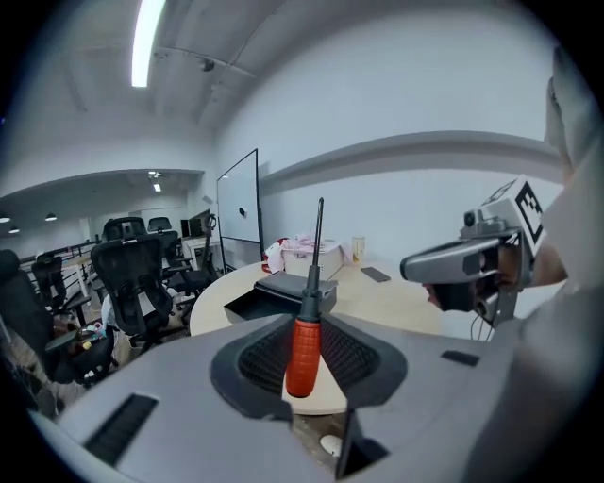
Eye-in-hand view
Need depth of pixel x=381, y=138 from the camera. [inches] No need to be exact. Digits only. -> 25
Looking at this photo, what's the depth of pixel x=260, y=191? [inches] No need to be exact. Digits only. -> 63
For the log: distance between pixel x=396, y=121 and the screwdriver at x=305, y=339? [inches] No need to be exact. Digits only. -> 39
